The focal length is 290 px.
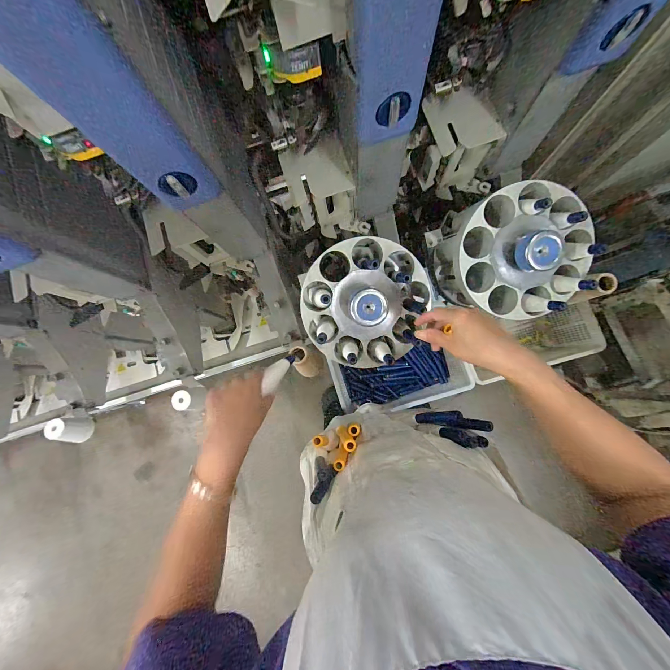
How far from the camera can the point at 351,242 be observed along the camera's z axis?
21.20 inches

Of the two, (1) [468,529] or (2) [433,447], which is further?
(2) [433,447]

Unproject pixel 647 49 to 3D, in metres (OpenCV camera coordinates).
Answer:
(0.592, -0.542, 0.547)

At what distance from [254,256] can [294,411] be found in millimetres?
879

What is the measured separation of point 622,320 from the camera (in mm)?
1104

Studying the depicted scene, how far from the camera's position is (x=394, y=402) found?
1.285 metres

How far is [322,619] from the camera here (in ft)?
0.715

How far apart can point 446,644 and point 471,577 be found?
4.6cm

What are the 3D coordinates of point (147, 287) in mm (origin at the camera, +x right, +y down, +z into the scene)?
(-466, -118, 716)

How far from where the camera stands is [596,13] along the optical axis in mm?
375

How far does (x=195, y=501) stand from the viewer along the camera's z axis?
0.324 metres

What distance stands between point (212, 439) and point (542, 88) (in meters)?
0.733

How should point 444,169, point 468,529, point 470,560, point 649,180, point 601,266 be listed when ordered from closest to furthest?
point 470,560, point 468,529, point 444,169, point 649,180, point 601,266

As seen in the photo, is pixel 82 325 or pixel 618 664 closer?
pixel 618 664

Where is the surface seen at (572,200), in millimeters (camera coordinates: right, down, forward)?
(437, -247, 530)

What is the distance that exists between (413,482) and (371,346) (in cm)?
28.5

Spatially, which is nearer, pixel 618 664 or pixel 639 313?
pixel 618 664

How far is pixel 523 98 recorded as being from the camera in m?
0.507

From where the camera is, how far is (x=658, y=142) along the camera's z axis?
0.760 metres

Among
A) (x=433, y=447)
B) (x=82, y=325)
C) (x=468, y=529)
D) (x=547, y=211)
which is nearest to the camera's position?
(x=468, y=529)

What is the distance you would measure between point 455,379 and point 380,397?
0.323 meters

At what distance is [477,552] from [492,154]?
0.747 m

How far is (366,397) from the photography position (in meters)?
1.278
